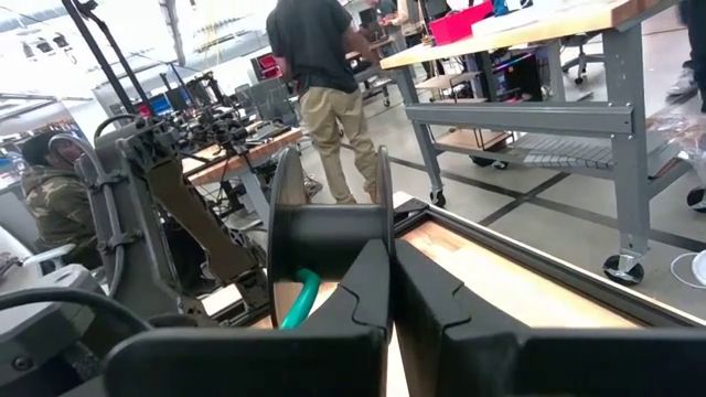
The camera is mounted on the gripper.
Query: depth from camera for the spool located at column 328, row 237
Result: From where the picture was taken, the spool located at column 328, row 237 is about 0.4 ft away.
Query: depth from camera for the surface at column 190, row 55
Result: From where the picture was taken, the surface at column 190, row 55 is about 14.4 ft away.
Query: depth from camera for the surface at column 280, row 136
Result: From where the picture was taken, the surface at column 280, row 136 is about 6.9 ft away.
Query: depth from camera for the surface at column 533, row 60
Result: From where the picture was taken, the surface at column 533, row 60 is about 10.2 ft away.
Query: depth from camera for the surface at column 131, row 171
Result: From where the picture was taken, the surface at column 131, row 171 is about 1.1 ft away.
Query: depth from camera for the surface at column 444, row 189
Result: From where the picture was taken, the surface at column 444, row 189 is about 8.6 ft away.
